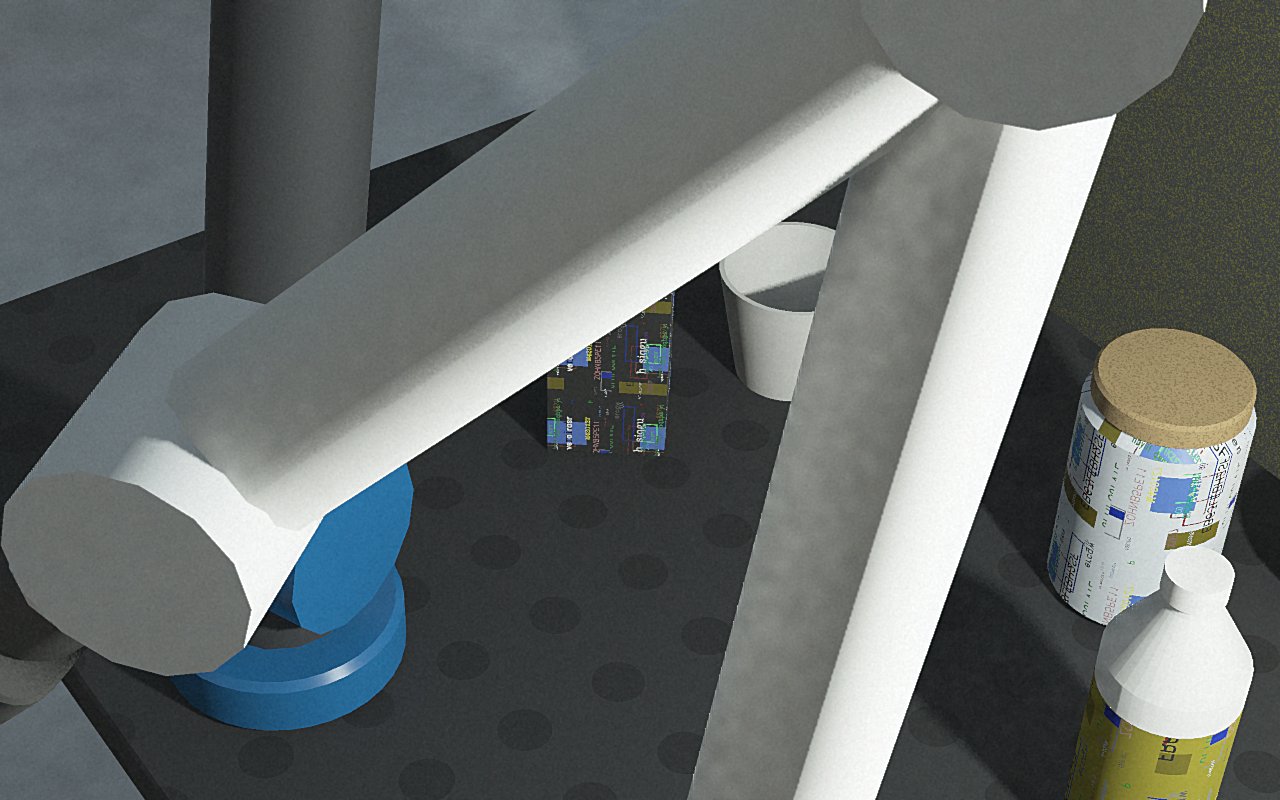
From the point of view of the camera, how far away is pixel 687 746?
113.0cm

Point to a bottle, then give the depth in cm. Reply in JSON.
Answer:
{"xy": [1165, 690], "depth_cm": 99.2}

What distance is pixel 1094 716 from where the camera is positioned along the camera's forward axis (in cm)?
103.3

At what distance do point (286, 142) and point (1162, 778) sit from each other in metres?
0.482

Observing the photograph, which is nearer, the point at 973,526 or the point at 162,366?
the point at 162,366

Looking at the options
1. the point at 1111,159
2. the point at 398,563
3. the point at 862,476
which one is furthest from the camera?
the point at 1111,159

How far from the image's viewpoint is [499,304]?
1.785ft

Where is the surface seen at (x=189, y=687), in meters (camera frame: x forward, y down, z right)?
(1.128, 0.144, -0.225)

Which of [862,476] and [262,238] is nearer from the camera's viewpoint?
[862,476]

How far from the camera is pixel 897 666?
0.632 metres

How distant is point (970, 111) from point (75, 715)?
5.172 feet

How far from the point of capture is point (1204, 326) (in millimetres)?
1529

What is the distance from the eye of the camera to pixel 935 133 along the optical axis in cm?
51.0

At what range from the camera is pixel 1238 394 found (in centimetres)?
112.5

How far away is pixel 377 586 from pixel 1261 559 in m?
0.488

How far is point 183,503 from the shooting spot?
57.6 cm

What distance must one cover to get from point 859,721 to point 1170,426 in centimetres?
51.0

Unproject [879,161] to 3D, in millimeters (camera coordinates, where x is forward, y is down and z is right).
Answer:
(528, -56, 56)
